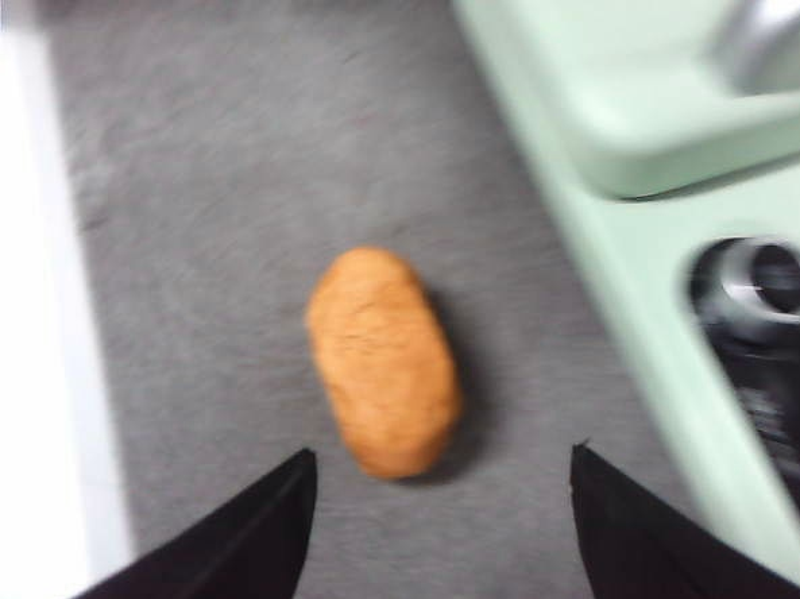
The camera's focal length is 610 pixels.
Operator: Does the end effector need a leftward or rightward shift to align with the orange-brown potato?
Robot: left
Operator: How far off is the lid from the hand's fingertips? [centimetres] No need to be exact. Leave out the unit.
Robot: 16
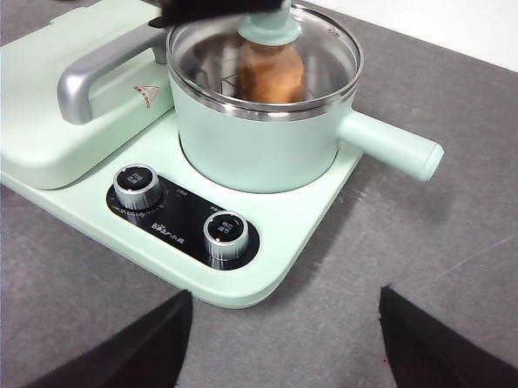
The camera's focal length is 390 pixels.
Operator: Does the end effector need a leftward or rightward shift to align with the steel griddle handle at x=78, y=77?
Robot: left
